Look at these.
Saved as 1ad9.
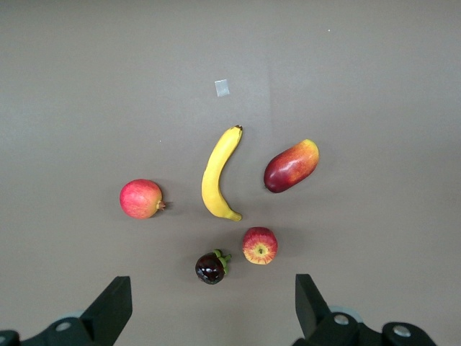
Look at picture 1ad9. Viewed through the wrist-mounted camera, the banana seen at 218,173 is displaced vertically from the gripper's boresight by 3.4 cm up.
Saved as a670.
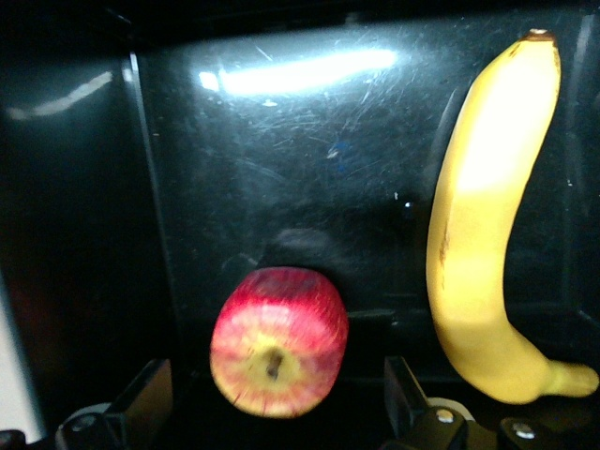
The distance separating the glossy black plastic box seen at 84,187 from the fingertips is 12.1 cm.
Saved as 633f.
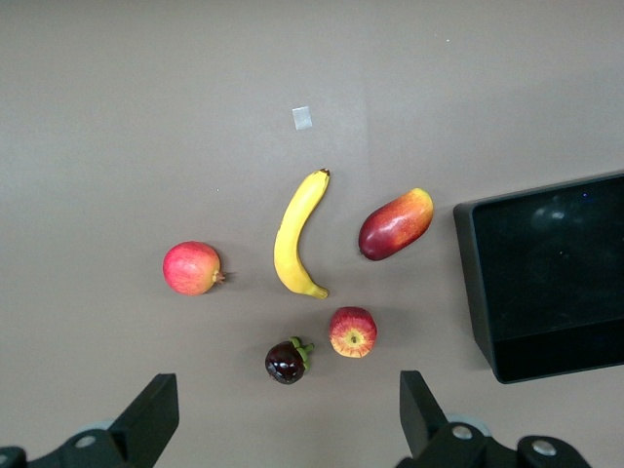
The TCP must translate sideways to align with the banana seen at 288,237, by 2.8 cm to the left.
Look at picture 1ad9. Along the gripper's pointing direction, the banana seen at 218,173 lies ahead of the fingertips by 38.3 cm.
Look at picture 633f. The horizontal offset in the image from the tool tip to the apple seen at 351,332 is 5.9 cm to the right.
